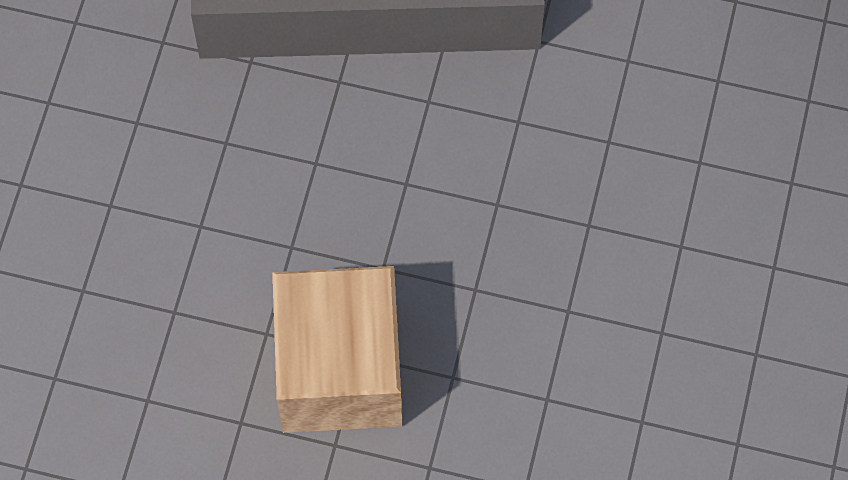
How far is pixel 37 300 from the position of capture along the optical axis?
0.679 meters

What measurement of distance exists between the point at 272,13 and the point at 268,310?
0.085m

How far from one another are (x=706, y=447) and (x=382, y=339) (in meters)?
0.097

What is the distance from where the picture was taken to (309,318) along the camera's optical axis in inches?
25.32

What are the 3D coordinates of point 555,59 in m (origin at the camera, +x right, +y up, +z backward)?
(0.039, 0.053, -0.707)

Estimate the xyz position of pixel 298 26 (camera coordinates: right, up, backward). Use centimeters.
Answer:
(-3.6, 6.2, -69.0)

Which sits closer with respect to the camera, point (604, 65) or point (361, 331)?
point (361, 331)

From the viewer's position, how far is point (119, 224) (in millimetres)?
688

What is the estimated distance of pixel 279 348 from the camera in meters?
0.640

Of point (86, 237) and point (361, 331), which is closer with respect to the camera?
point (361, 331)

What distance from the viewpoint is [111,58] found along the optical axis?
0.707 meters

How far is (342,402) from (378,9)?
0.117 meters

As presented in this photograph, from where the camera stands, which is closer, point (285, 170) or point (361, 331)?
point (361, 331)

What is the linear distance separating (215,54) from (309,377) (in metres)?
0.118

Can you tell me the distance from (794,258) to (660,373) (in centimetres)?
5.3

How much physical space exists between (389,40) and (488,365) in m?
0.102

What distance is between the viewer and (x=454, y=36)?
69.9cm

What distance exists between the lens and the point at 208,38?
695 mm

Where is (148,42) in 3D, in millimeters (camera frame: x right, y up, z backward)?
(-82, 59, -709)

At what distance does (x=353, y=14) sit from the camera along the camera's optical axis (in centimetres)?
68.4

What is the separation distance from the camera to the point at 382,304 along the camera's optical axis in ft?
2.115
